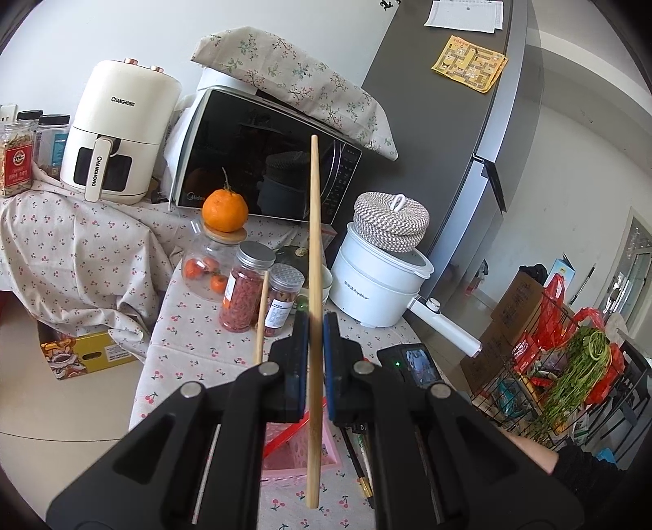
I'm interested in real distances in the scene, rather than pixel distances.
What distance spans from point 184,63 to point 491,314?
1.66 metres

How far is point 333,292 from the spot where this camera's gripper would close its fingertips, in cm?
45.1

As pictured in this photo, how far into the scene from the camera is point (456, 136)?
0.61 meters

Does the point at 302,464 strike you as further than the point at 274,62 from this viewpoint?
No

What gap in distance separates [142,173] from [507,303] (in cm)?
147.1

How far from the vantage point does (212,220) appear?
0.39 m

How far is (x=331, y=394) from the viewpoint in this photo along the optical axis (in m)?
0.07

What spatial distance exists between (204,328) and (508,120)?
2.947ft

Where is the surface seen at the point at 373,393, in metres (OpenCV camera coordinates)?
(0.017, 0.041, 0.066)

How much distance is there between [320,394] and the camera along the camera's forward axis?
0.10 m

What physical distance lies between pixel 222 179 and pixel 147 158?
179 millimetres

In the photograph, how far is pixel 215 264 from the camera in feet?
1.38

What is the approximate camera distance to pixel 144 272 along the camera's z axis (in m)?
0.43

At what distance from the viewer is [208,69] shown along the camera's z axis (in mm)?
416

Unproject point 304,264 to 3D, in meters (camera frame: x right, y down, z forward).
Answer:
(-0.021, 0.017, 0.497)

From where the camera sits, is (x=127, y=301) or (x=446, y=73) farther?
(x=446, y=73)

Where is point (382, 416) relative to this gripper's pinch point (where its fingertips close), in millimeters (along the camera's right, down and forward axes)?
(18, 8, -75)

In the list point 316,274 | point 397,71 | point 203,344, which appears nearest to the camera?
point 316,274

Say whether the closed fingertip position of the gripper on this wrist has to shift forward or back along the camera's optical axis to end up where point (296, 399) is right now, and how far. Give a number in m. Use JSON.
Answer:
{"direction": "back", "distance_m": 0.062}

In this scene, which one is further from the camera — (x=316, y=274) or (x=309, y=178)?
(x=309, y=178)

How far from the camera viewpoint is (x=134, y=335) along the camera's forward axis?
442 millimetres

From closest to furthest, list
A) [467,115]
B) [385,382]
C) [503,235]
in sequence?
[385,382] < [467,115] < [503,235]

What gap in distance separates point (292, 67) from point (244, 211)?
30.7 centimetres

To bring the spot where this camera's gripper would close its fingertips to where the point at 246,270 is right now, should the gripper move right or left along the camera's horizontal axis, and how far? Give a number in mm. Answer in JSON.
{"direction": "left", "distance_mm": 97}

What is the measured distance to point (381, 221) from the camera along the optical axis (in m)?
0.46

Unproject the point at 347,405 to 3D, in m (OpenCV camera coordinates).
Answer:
(0.010, 0.045, 0.066)

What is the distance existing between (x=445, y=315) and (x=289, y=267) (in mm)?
1149
